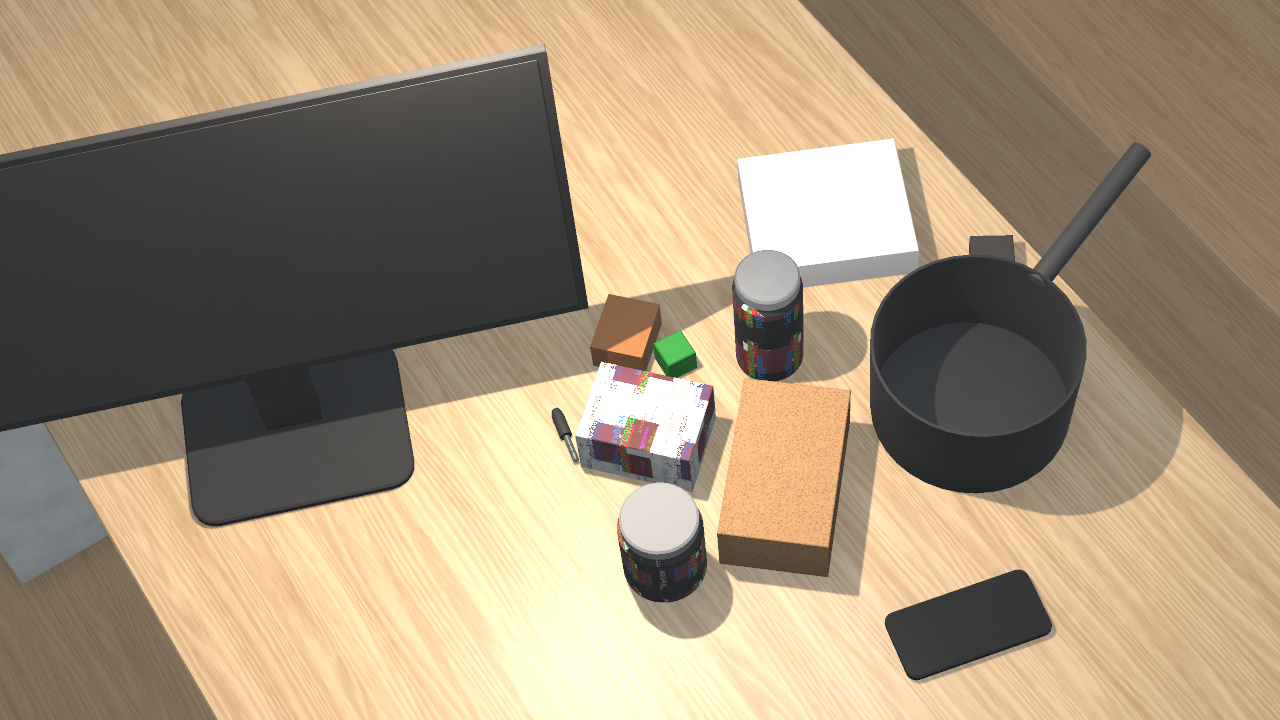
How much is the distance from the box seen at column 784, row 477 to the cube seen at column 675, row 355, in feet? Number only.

0.6

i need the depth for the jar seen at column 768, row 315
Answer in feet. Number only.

6.5

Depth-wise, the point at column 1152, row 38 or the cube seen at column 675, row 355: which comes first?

cube seen at column 675, row 355

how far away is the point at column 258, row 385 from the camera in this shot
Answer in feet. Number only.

6.6

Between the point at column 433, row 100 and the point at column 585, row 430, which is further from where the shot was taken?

point at column 585, row 430

